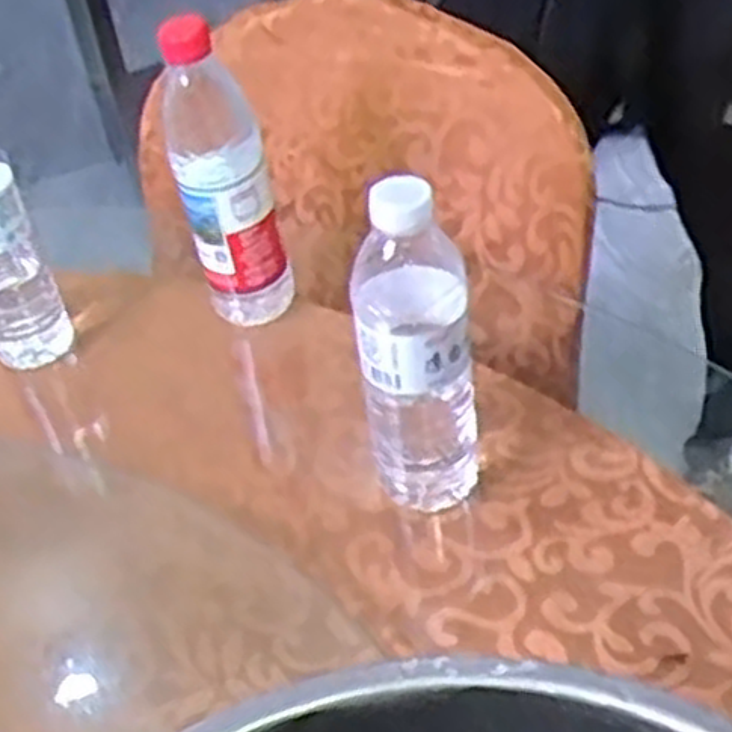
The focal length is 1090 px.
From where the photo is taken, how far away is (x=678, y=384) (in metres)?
1.873

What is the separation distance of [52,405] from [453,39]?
16.13 inches

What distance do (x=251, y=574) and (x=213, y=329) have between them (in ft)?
0.831

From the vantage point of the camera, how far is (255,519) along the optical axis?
0.680m

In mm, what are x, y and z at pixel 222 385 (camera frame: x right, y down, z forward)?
(-107, 15, 808)

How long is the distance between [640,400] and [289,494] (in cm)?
128.1

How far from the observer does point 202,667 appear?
0.613m

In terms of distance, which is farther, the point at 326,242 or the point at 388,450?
the point at 326,242

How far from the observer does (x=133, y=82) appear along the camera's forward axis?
2.324 meters

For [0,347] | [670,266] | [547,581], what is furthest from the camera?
[670,266]

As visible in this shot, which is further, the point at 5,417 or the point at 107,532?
the point at 5,417

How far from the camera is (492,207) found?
839 mm

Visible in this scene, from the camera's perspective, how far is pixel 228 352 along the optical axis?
0.828m

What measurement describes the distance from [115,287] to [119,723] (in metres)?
0.402

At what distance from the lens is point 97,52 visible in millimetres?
2148

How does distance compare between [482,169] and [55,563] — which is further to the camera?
[482,169]

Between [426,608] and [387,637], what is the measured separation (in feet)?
0.093

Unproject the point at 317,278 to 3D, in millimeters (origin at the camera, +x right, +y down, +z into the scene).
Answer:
(-42, -76, 959)

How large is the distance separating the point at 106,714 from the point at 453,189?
456mm

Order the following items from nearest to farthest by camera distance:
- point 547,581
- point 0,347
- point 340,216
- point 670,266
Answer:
1. point 547,581
2. point 0,347
3. point 340,216
4. point 670,266

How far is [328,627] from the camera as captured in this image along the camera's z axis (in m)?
0.624

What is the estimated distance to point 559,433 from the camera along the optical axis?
70.9 centimetres

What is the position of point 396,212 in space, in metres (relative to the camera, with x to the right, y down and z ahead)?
(0.014, -0.075, 0.541)
